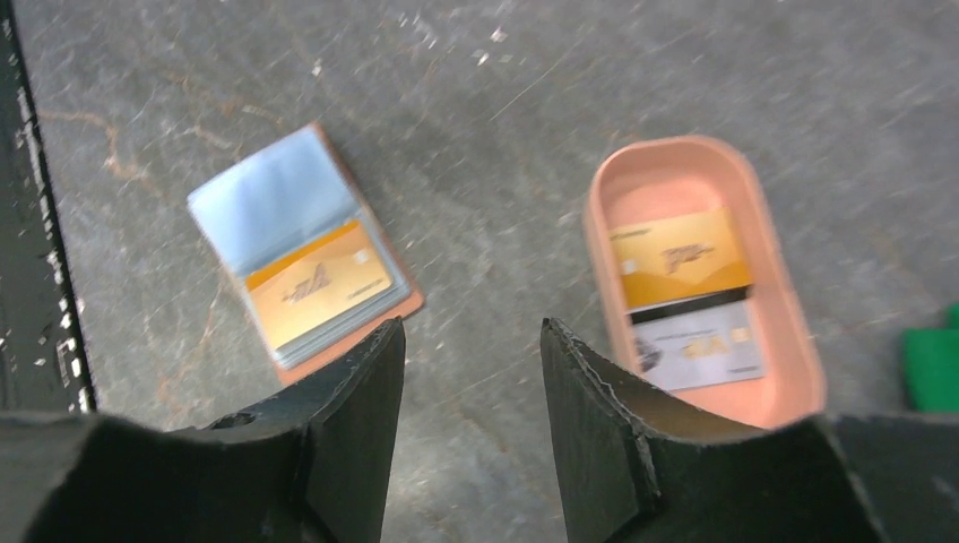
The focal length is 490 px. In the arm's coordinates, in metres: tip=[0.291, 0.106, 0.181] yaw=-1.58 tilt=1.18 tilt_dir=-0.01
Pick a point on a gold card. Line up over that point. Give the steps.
Gold card: at (330, 274)
Spot straight below the gripper: (471, 375)
Offset right in the picture: about -0.092 m
Offset up in the picture: about 0.062 m
Picture right, in the arm's axes = (cos(yaw), sin(yaw)) = (cos(-1.58), sin(-1.58)) = (-0.009, -1.000)
Picture up, in the arm's axes = (-sin(yaw), cos(yaw)) = (1.000, -0.009)
Move = offset right * picture right + offset up * picture up = -0.092 * (-0.009, -1.000) + 0.062 * (1.000, -0.009) = (0.063, 0.091) m
Goal = tip + move = (0.291, 0.106) + (0.063, 0.091) = (0.354, 0.197) m
Distance to move = sqrt(0.063^2 + 0.091^2) = 0.111 m
Lined up already (within 0.02 m)? 0.111 >= 0.02, so no
